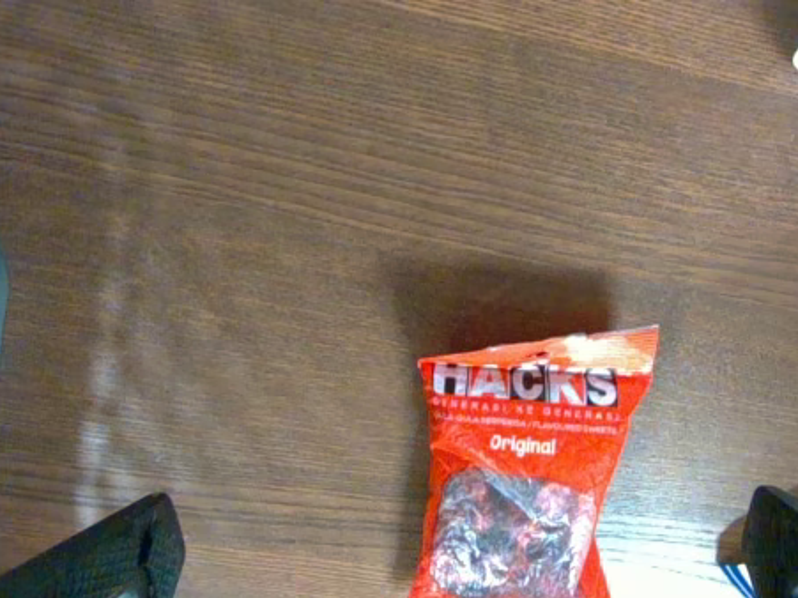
[request] The gripper tips — how far from the red snack bag @ <529, 400> in cm? Tell me briefly.
[reply] From the end effector fingertips to the red snack bag @ <529, 400> it is 17.9 centimetres.
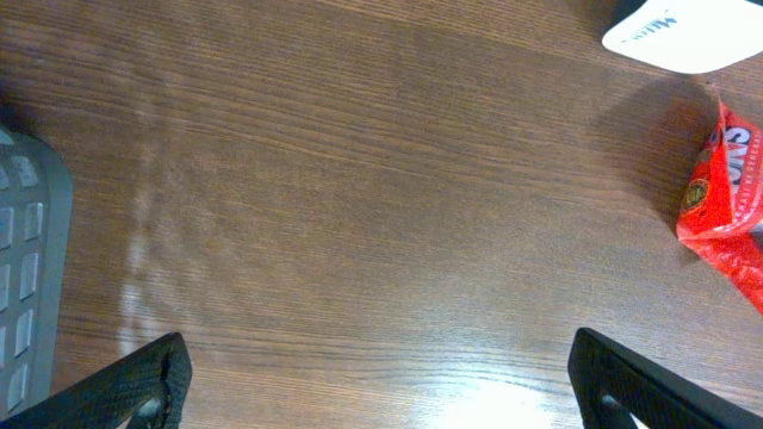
[request] The gripper tips — how far from the red snack bag @ <719, 228> in cm? Tell me briefly.
[reply] From the end effector fingertips to the red snack bag @ <719, 228> it is 31.6 centimetres.
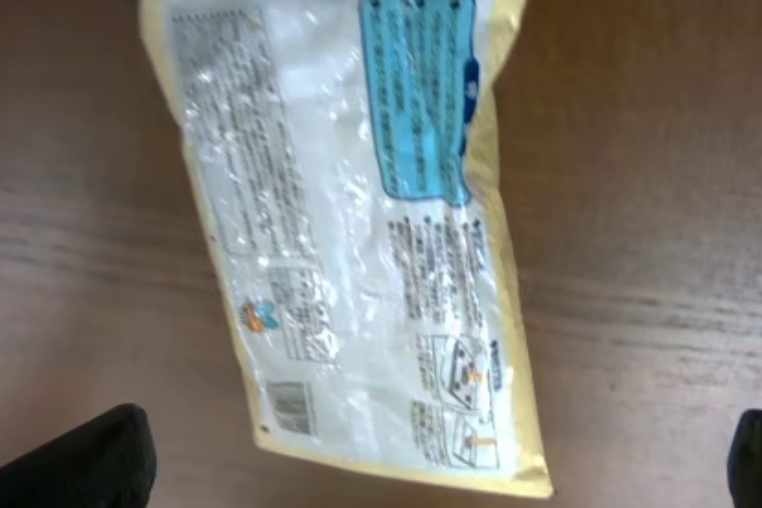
[request] The gripper tips — how far from the bag @ <330, 23> in cm? Tell me briefly.
[reply] From the end effector fingertips to the bag @ <330, 23> it is 12.1 centimetres.
